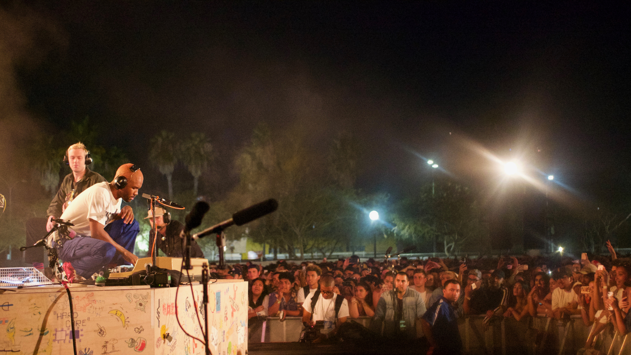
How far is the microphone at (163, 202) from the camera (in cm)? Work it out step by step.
Edge pixels: (142, 196), (184, 207)
Physical size parallel to the image plane ≈ 36.2 cm
Size in the image = √((184 - 142)² + (207 - 196)²) = 43 px
Focal length ≈ 460 px
Depth = focal length · physical size / size in the image = 460 · 36.2 / 43 = 387.3 cm
